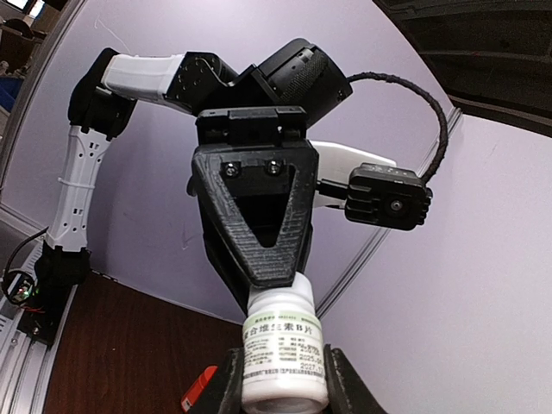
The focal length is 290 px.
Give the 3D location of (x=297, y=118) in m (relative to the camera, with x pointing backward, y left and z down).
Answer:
(-0.164, -0.010, -0.050)

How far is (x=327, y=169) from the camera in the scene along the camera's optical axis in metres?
0.190

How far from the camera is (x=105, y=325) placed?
0.475m

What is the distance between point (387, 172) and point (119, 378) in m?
0.520

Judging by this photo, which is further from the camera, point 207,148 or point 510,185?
point 510,185

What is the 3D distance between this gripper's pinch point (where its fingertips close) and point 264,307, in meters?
0.021

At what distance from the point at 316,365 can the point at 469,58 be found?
11.812 feet

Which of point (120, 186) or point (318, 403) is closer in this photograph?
point (318, 403)

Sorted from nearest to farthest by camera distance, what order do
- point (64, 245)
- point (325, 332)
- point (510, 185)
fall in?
point (64, 245), point (510, 185), point (325, 332)

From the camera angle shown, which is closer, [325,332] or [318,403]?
[318,403]

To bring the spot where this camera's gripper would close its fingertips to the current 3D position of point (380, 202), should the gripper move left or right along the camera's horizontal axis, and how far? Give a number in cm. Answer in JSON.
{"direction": "right", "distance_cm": 6.1}

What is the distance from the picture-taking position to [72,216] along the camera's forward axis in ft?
1.226

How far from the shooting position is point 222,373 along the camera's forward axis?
2.91 inches

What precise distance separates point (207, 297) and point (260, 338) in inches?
30.00

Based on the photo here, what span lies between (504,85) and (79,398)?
3.623 metres

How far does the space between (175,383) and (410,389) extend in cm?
55.6

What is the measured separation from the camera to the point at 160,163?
2.004 ft

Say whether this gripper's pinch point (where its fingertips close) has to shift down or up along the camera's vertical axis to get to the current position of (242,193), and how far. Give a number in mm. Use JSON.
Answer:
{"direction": "up", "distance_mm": 60}

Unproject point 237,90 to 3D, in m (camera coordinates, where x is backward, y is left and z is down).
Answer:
(-0.248, 0.038, -0.102)

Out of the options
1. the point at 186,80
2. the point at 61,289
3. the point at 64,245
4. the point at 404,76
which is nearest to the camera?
the point at 186,80

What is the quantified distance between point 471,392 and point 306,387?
68.7 cm

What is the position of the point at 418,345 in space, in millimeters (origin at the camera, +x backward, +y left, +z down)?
(-636, -355, 360)

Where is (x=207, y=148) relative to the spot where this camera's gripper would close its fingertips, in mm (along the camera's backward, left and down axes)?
(-62, 41, -85)

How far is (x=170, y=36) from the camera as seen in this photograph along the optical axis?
0.508m

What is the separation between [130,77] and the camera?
314 millimetres

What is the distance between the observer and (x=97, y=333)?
1.455 ft

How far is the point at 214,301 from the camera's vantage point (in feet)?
2.628
